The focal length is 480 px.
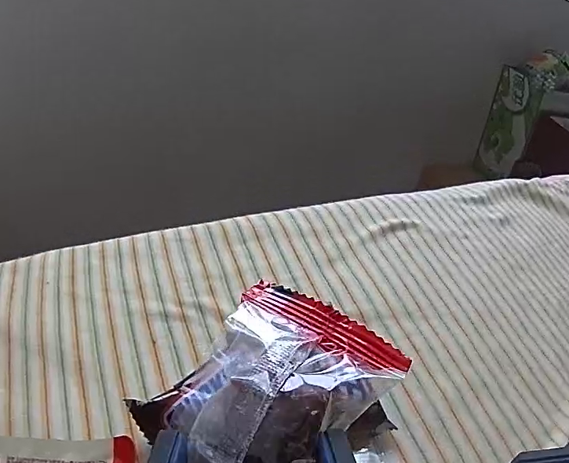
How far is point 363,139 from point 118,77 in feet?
1.429

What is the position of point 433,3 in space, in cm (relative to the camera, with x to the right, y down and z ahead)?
(25.3, -39.5, 73.1)

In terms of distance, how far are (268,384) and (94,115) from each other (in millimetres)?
612

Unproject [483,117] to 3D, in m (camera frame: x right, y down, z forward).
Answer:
(0.412, -0.249, 0.928)

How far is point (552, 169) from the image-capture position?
0.816 meters

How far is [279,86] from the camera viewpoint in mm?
724

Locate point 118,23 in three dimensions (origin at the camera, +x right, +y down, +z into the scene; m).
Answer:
(-0.209, -0.282, 0.571)

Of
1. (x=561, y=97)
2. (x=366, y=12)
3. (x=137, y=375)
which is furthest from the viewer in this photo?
(x=561, y=97)

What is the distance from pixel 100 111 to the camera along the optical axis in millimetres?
630

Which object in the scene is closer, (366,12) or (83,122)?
(83,122)

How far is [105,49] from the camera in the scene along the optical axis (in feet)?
1.918

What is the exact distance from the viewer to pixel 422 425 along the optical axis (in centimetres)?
20.4

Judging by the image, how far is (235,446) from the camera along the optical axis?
0.107m

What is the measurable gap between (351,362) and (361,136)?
2.488ft

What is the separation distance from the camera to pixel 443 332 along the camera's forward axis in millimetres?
254

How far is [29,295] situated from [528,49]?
0.992m

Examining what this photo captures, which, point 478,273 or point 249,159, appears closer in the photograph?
point 478,273

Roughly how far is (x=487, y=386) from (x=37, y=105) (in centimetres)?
62.2

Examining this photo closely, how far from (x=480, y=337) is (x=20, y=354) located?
247 mm

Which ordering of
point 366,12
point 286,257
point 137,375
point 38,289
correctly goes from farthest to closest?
point 366,12, point 286,257, point 38,289, point 137,375

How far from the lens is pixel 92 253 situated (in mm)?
271

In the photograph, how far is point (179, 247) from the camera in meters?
0.282

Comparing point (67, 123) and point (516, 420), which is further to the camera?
point (67, 123)
